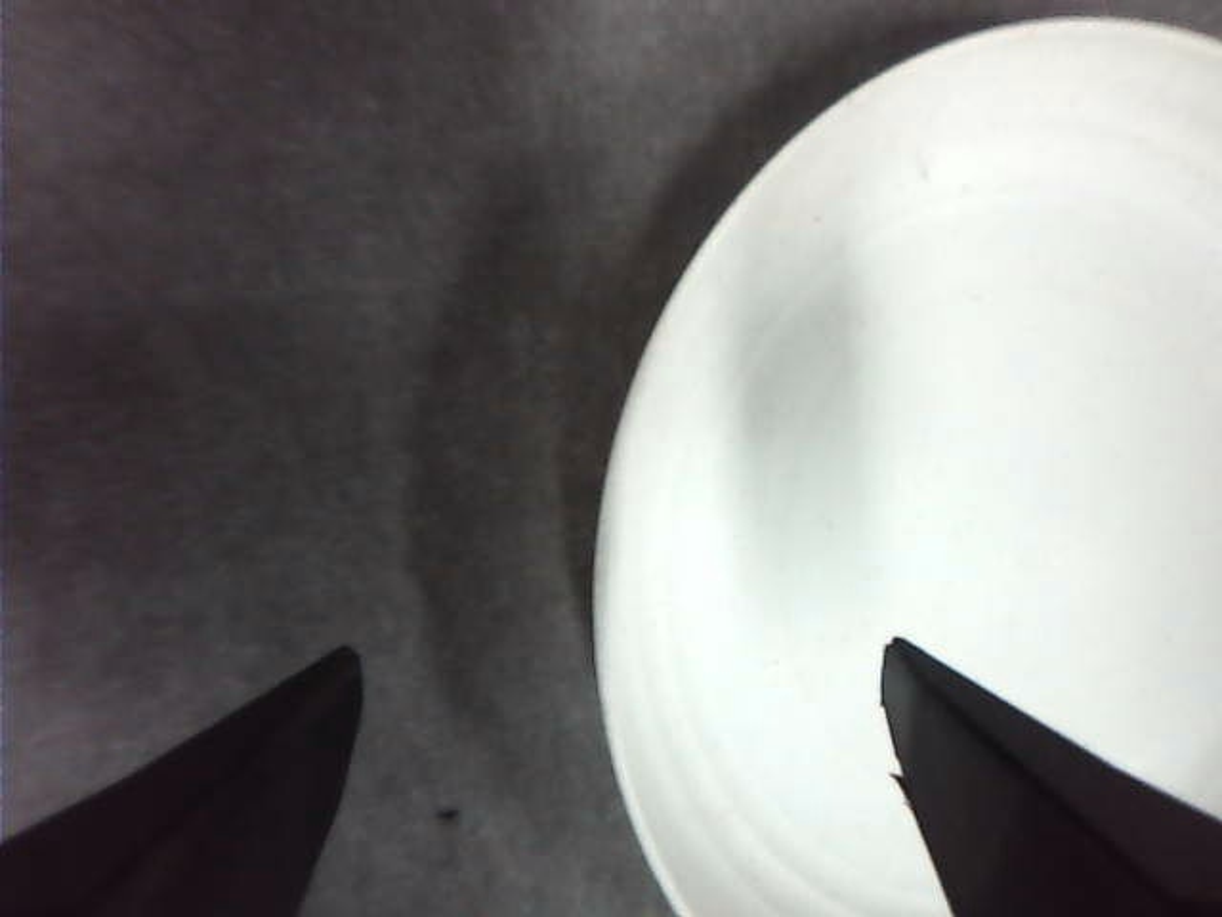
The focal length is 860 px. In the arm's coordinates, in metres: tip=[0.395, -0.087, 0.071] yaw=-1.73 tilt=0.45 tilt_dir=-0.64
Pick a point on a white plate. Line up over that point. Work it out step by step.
White plate: at (934, 497)
Spot straight below the gripper: (602, 642)
Offset right in the image ≈ 0.074 m
Offset up in the image ≈ 0.024 m
Image right, in the arm's axes = (cos(yaw), sin(yaw)) = (cos(-1.73), sin(-1.73)) = (-0.159, -0.987)
Image up, in the arm's axes = (-sin(yaw), cos(yaw)) = (0.987, -0.159)
Move = offset right · image right + offset up · image up = 0.074 · (-0.159, -0.987) + 0.024 · (0.987, -0.159) = (0.012, -0.077) m
New position = tip + move = (0.395, -0.087) + (0.012, -0.077) = (0.407, -0.164) m
Length of the move = √(0.012² + (-0.077)²) = 0.078 m
Lined up before moving (within 0.02 m)? 0.078 ≥ 0.02, so no
